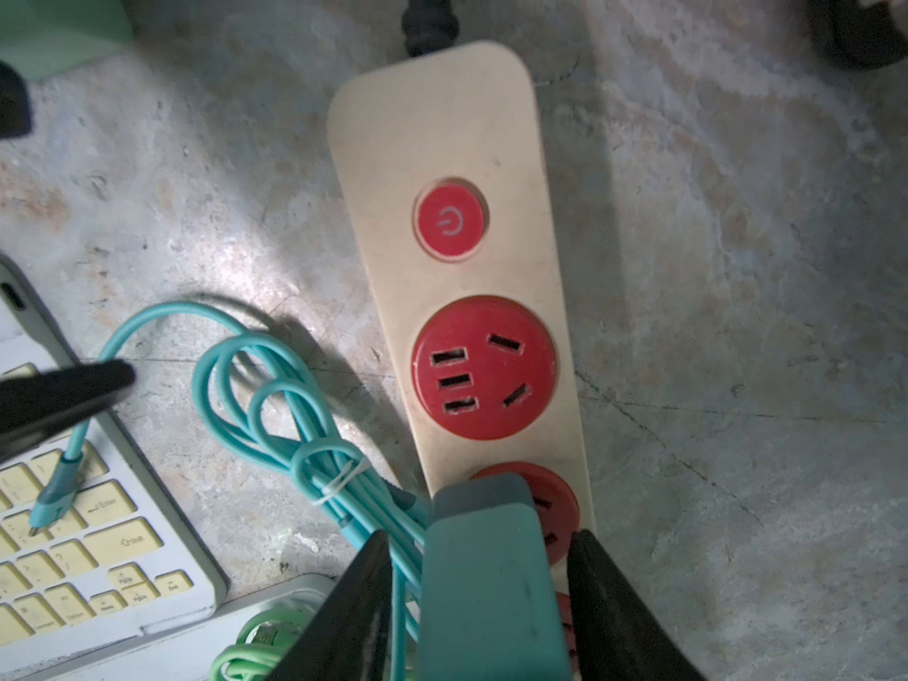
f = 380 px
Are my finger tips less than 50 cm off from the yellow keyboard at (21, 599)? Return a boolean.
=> True
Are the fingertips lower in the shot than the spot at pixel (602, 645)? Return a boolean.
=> False.
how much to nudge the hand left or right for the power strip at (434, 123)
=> 1 cm left.
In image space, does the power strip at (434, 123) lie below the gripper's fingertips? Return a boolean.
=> False.
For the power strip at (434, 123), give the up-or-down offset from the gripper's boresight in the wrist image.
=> 9 cm up.
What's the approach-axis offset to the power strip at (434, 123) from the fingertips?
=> Roughly 3 cm.
